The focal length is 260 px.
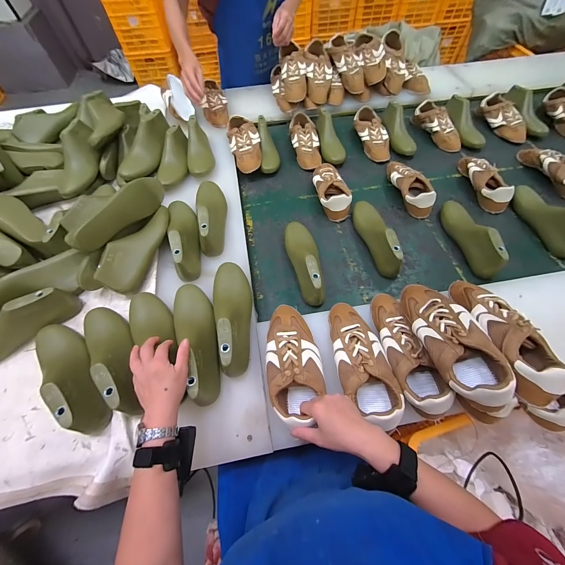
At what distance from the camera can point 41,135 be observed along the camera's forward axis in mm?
897

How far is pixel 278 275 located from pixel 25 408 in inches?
23.08

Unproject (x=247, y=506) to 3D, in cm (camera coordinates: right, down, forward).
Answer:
(-6.0, 38.8, 44.3)

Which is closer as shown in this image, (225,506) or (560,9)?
(225,506)

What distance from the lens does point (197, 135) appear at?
0.84m

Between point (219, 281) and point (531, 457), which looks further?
point (531, 457)

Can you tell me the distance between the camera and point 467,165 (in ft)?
2.72

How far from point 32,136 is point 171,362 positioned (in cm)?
103.5

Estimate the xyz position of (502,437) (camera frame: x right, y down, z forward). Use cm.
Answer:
(60.8, 42.7, 70.5)

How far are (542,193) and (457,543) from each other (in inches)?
43.74

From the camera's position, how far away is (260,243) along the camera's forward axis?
2.438 ft

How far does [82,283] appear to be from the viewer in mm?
581

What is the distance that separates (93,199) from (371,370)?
0.76 m

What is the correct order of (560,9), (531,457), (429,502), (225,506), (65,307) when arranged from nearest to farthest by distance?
(429,502)
(225,506)
(65,307)
(531,457)
(560,9)

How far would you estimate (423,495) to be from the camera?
1.060ft

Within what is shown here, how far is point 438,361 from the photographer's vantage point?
0.42m

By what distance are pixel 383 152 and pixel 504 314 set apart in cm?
68.0

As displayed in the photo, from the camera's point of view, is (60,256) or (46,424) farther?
(60,256)

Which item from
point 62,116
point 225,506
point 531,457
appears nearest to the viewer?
point 225,506

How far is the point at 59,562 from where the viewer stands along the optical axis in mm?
943

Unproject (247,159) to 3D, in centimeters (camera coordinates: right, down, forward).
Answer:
(-11.6, -40.3, 83.4)

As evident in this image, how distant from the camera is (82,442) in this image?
1.515ft

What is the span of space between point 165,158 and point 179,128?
0.13m
